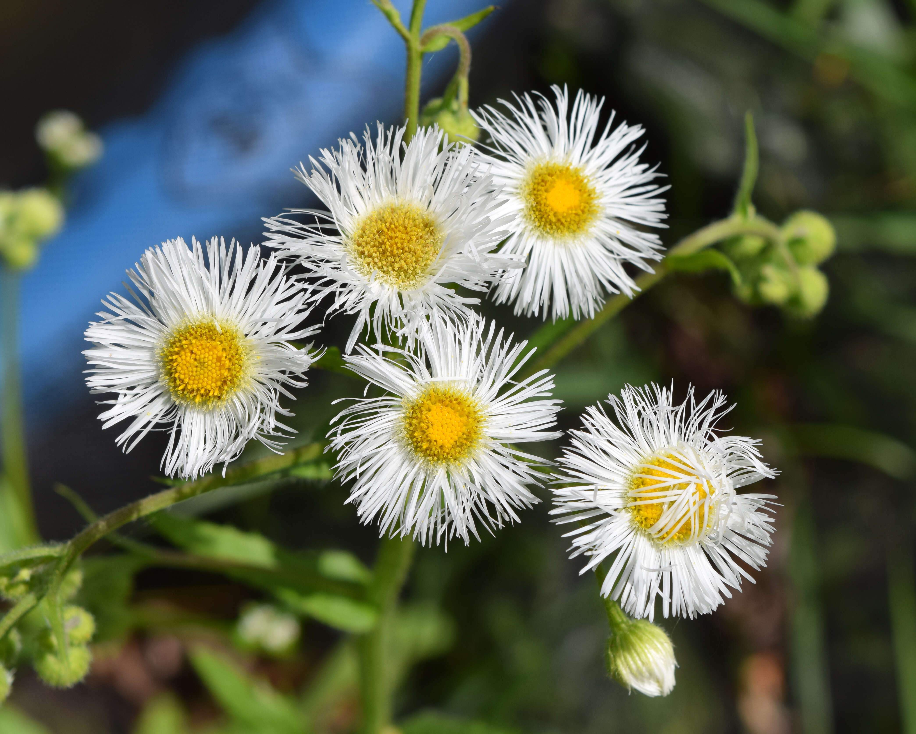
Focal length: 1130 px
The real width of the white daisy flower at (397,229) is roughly 0.02 m.
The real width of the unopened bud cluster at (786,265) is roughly 0.01 m.
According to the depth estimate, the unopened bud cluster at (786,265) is 0.11 m from the camera.
